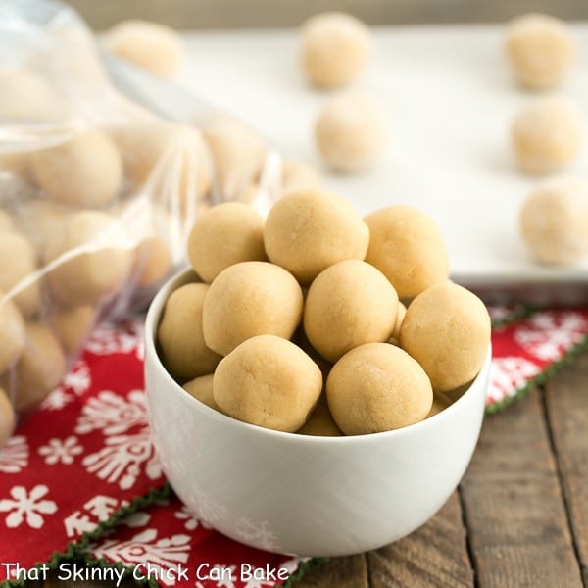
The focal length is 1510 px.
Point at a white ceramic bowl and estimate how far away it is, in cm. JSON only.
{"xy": [304, 468], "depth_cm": 46.6}
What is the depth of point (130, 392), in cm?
59.7
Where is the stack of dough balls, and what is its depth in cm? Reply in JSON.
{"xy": [321, 318], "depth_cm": 48.1}
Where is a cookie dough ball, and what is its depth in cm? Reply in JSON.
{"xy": [447, 334], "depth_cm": 47.9}
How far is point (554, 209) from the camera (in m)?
0.660
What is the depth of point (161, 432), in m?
0.497
